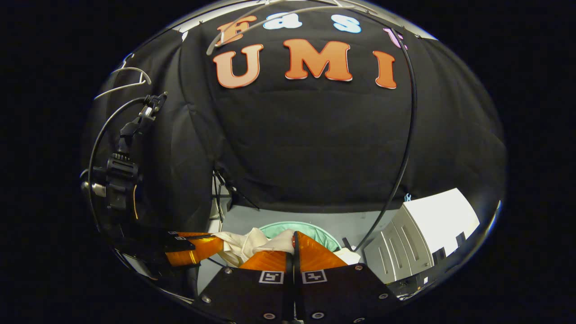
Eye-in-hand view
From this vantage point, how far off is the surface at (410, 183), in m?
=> 0.946 meters from the camera.
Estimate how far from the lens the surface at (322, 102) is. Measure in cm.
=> The surface at (322, 102) sits about 73.8 centimeters away.
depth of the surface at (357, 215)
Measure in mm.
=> About 1040 millimeters from the camera.
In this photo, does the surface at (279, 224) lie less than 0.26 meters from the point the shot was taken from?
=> No
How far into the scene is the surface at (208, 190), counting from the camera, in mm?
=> Roughly 1053 millimeters.
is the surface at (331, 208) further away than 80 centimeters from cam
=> Yes
